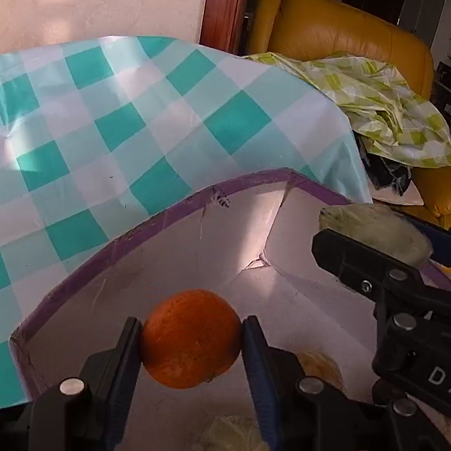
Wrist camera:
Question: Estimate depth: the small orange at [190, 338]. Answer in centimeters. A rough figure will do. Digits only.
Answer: 10

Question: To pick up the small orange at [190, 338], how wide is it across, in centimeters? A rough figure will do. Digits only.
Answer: 4

